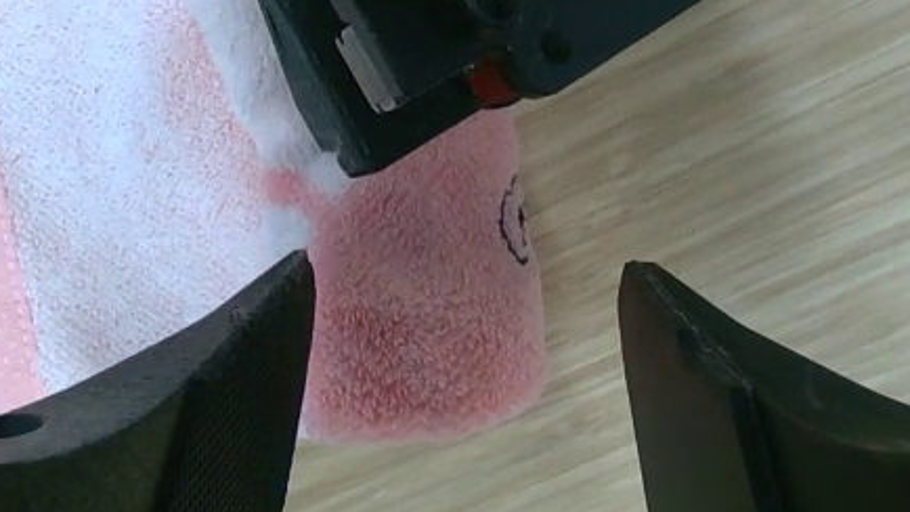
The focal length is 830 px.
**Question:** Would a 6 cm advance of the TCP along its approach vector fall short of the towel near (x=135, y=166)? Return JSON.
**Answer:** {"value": false}

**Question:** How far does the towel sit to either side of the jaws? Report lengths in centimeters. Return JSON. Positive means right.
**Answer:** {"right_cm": -8.1}

